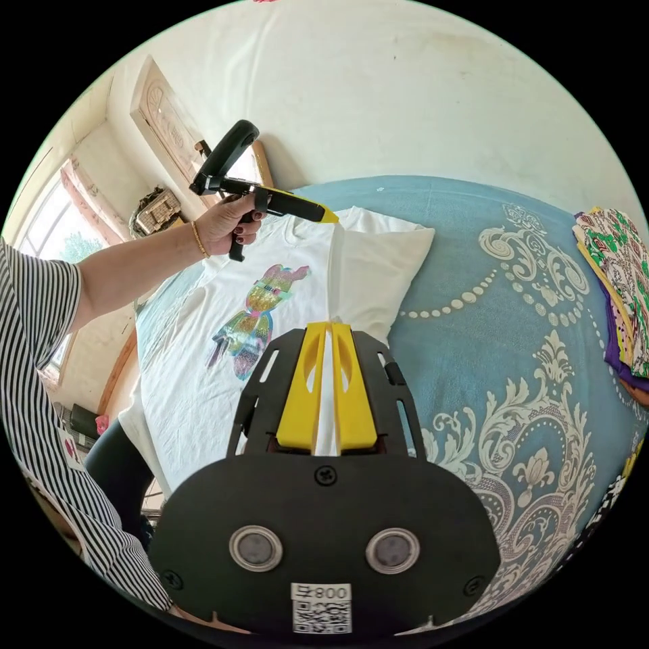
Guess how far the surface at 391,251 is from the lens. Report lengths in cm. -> Roughly 31.0cm
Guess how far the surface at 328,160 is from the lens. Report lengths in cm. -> Roughly 63.0cm
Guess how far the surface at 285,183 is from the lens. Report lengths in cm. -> Roughly 84.3cm
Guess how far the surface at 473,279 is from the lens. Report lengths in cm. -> Roughly 23.9cm
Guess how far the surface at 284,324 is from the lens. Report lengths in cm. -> Roughly 32.0cm
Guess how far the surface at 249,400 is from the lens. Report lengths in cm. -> Roughly 7.1cm
